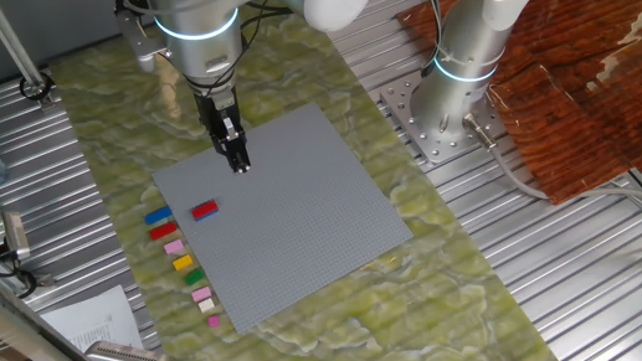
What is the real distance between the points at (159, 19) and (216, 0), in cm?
7.9
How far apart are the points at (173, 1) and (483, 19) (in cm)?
54.1
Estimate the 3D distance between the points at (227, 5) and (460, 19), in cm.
47.7
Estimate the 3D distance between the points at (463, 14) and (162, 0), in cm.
54.5
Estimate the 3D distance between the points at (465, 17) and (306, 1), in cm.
44.8
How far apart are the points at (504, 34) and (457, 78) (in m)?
0.121
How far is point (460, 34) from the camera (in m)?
1.002
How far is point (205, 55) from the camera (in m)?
0.708
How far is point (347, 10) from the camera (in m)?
0.647
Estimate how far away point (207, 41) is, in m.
0.693
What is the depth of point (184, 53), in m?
0.707
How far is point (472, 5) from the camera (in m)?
0.944
